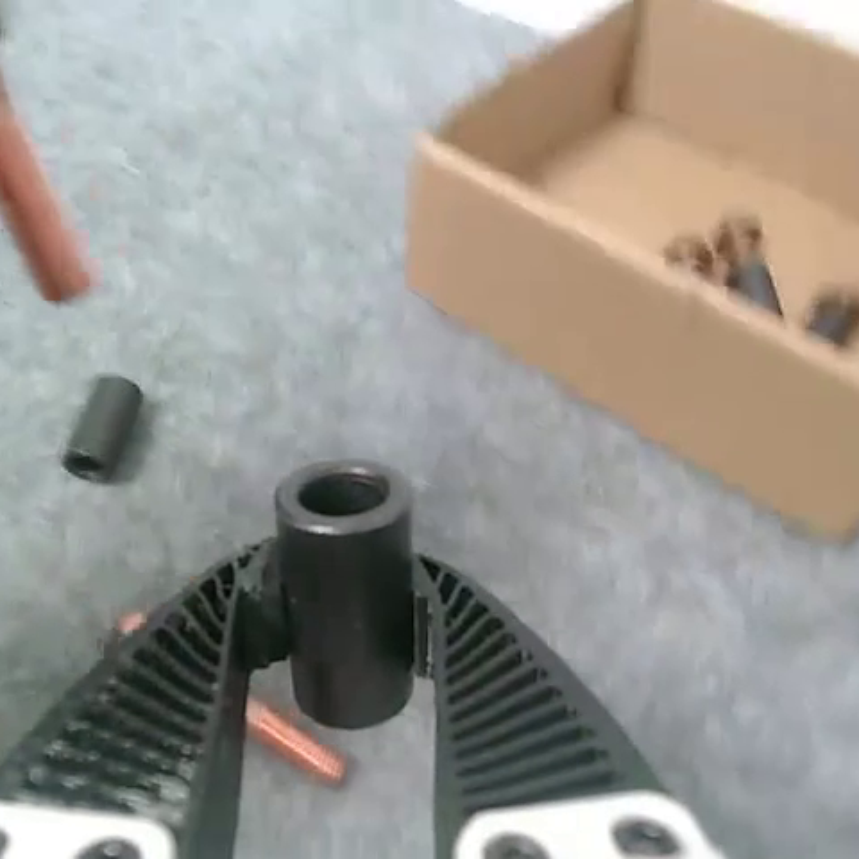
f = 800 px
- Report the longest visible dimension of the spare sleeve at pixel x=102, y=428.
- approximately 1.5 inches
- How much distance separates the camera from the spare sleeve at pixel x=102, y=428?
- approximately 10.5 inches
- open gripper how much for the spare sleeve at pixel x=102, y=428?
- approximately 0.7 inches
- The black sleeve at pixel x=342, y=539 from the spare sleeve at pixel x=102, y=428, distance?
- approximately 7.1 inches
